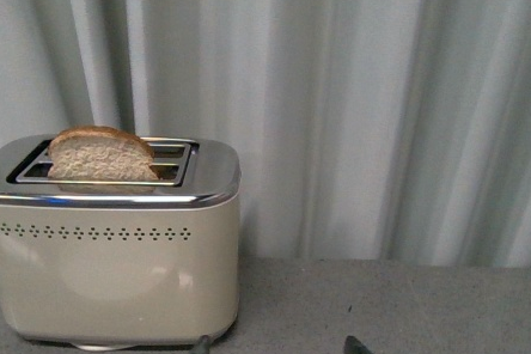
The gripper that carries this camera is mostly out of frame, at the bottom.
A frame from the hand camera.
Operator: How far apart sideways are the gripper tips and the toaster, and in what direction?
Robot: 4.5 in left
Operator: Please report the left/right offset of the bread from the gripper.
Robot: 4.7 in left
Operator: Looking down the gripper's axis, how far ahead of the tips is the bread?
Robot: 12.7 in
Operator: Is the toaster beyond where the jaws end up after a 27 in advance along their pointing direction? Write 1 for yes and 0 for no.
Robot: 0
